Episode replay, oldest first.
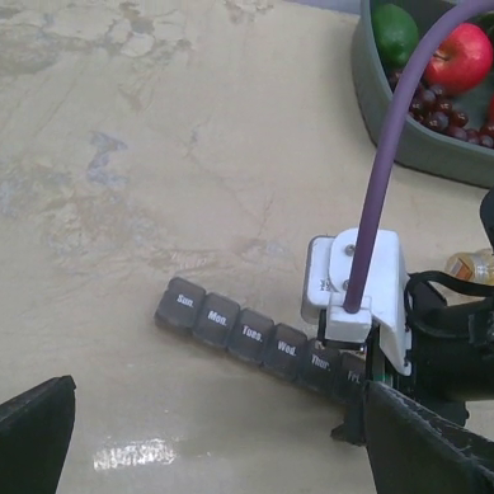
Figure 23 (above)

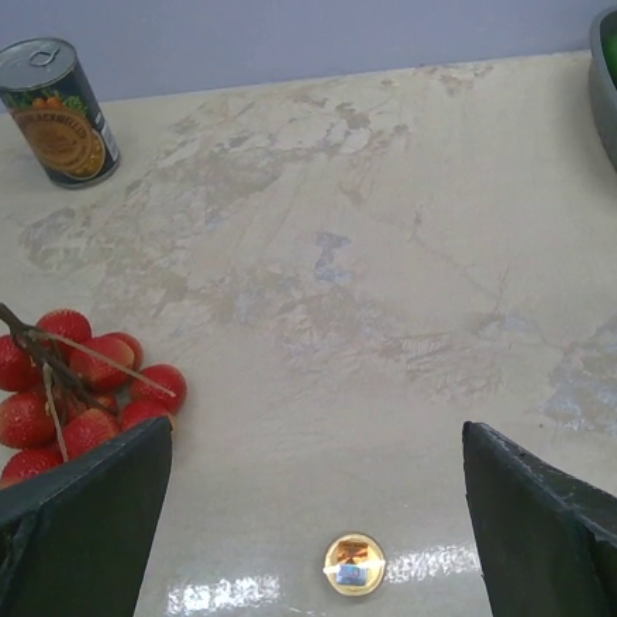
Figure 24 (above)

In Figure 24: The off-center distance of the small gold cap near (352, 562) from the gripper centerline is 13 mm to the right.
